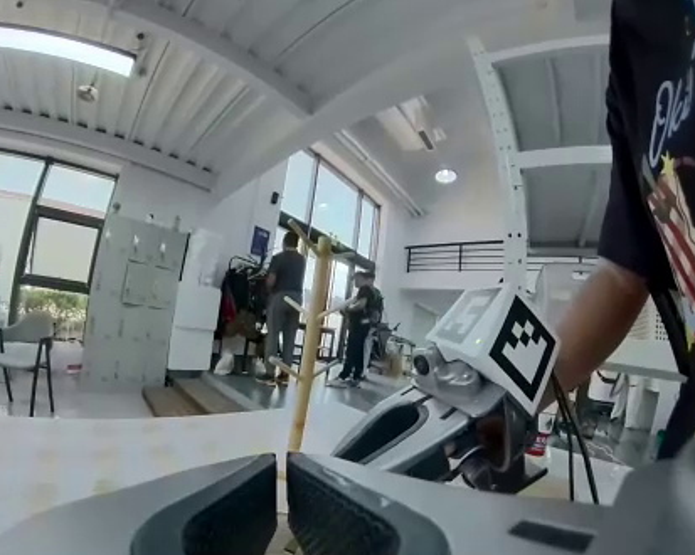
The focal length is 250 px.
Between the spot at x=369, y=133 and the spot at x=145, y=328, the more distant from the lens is the spot at x=369, y=133.
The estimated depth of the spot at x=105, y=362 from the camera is 1.7m.
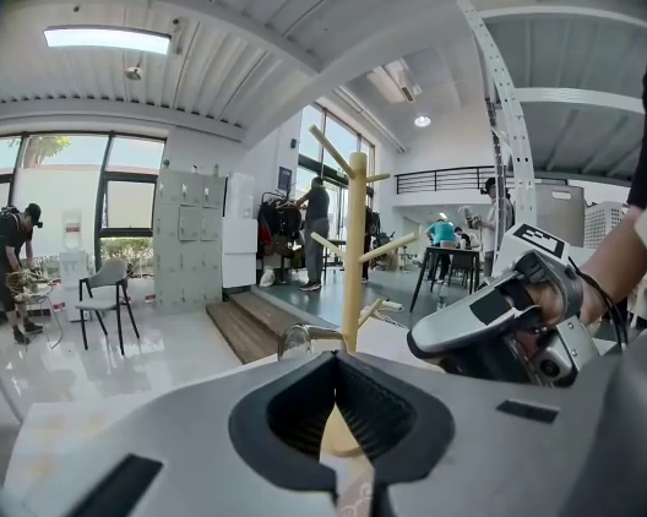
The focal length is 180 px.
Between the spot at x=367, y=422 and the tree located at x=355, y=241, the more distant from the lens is the tree located at x=355, y=241.
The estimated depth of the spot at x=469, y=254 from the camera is 1.6m.
